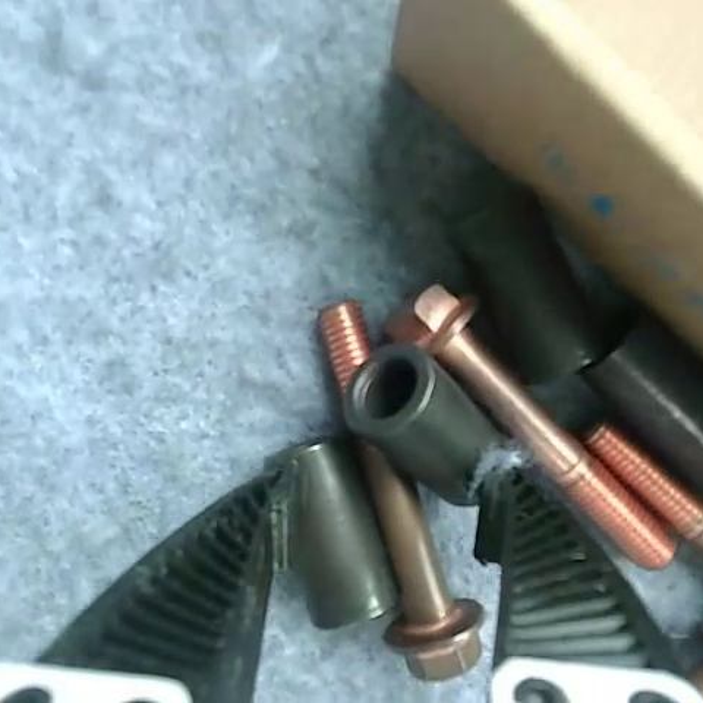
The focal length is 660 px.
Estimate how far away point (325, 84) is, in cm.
13.0
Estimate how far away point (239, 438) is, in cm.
13.5
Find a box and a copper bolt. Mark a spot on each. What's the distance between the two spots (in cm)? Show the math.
Box: at (653, 117), depth ≈ 8.1 cm
Copper bolt: at (435, 321), depth ≈ 12.0 cm
Difference across the image ≈ 3.2 cm
Depth difference = 12.0 - 8.1 = 3.9 cm
Straight-line distance = √(difference across the image² + depth difference²) = √(3.2² + 3.9²) = 5.0 cm
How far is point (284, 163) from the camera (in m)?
0.131
